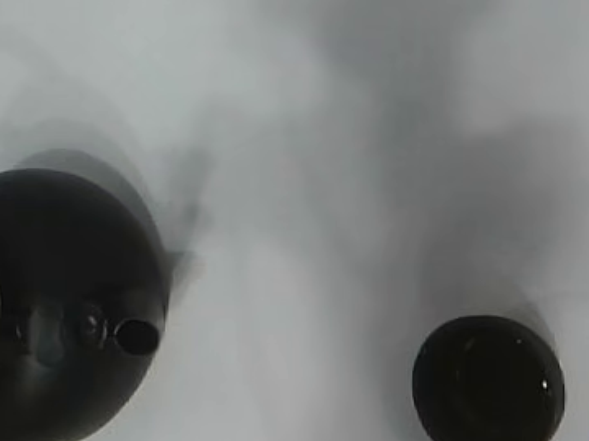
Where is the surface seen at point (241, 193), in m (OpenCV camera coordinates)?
(-0.024, -0.012, 0.371)

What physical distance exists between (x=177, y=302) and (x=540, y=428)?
0.178 meters

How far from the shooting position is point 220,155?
0.377 metres

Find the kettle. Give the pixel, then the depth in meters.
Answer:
(40,299), 0.318 meters

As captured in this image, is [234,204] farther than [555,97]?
Yes

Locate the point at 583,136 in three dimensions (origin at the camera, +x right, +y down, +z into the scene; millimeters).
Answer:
(103, -30, 296)

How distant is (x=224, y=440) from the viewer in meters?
0.373

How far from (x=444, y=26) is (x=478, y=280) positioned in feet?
0.329

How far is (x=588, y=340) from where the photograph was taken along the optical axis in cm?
29.3

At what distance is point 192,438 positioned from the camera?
1.251 feet

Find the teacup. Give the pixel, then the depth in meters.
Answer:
[490,391], 0.295 meters

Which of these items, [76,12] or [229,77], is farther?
[76,12]

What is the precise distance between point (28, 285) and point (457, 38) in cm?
19.3

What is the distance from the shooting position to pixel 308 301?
0.353m

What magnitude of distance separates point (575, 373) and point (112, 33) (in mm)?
271

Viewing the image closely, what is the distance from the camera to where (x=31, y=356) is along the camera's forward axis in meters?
0.317

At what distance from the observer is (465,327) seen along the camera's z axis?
0.295 meters

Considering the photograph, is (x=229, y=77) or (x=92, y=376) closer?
(x=92, y=376)

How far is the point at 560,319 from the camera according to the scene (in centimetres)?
29.9
